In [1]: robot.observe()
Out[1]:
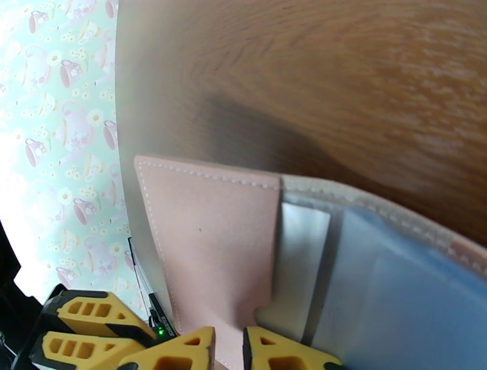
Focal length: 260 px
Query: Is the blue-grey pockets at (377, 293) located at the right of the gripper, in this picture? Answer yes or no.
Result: Yes.
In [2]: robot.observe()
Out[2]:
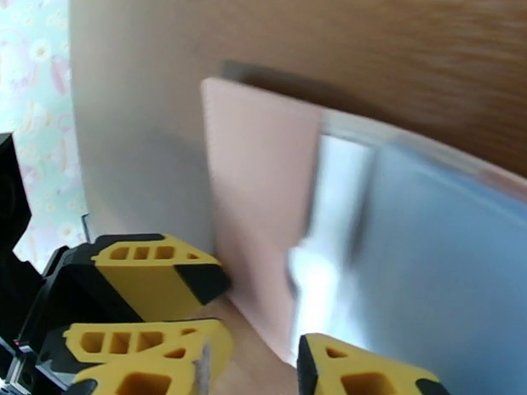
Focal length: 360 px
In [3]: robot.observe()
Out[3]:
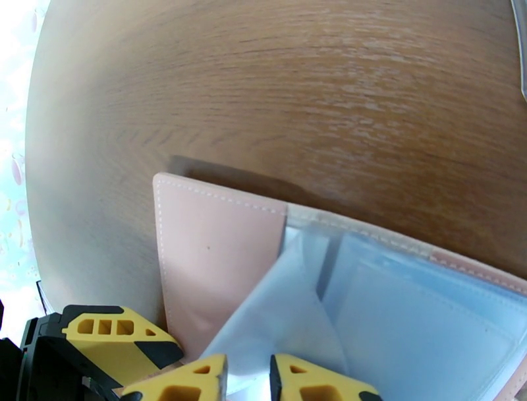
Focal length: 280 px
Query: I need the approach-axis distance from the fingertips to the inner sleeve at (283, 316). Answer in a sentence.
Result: The fingertips would draw even with the inner sleeve at (283, 316) after a forward move of 0.3 inches.
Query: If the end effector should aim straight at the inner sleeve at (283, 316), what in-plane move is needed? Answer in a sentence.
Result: To line the gripper up with the inner sleeve at (283, 316), it should move 0.2 inches to the right and 0.5 inches up.
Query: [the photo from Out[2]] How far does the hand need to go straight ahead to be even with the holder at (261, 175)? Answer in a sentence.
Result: The approach-axis offset between the TCP and the holder at (261, 175) is 2.1 inches.
